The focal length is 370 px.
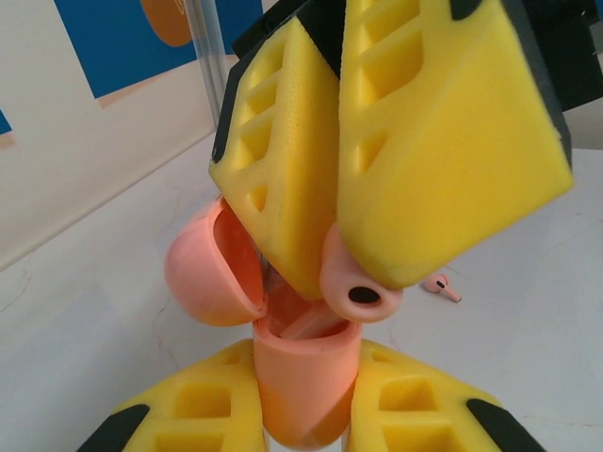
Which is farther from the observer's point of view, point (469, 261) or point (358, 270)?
point (469, 261)

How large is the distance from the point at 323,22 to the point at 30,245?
532mm

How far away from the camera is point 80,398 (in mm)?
279

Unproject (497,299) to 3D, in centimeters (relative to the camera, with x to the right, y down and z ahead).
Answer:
(16.8, 6.4, 31.6)

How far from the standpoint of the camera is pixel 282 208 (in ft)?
0.210

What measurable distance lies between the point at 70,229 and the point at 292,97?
513mm

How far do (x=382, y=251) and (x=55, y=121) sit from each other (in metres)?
0.573

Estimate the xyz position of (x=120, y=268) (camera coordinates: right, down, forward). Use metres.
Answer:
(-0.201, 0.048, 0.406)

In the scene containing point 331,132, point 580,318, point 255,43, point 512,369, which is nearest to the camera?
point 331,132

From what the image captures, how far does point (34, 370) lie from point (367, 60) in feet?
1.212

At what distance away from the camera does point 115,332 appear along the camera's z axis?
13.00 inches

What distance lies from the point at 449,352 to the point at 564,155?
25.9 centimetres

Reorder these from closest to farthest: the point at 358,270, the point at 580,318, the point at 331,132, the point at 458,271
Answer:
the point at 358,270 → the point at 331,132 → the point at 580,318 → the point at 458,271

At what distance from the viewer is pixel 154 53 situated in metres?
0.624

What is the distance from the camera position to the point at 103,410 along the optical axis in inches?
10.61

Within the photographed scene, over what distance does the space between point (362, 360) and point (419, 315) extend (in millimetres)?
256

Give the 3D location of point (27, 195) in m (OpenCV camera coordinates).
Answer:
(-0.352, -0.039, 0.471)

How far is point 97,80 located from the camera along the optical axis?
536 mm

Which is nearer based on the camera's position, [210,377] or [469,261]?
[210,377]

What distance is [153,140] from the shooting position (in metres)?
0.648

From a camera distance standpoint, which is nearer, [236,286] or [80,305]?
[236,286]

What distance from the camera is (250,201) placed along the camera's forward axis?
71 mm

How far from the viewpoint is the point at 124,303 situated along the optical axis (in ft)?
1.181
